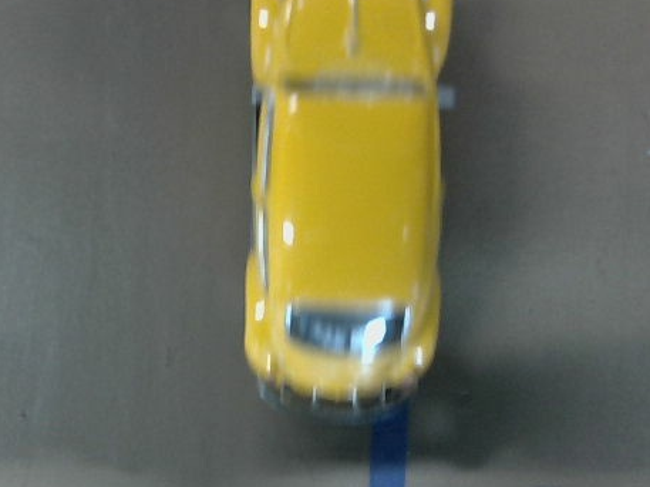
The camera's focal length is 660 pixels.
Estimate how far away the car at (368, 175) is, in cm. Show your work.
Physical span ≈ 4.4 cm
Opposite edges: (252, 174), (441, 177)
Span in pixels = √((441 - 252)² + (177 - 174)²) = 189 px
Distance from the camera = focal length × physical span / span in pixels = 660 × 4.4 / 189 = 15.4 cm
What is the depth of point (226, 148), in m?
0.182
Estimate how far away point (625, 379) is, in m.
0.183
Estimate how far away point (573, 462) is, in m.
0.185
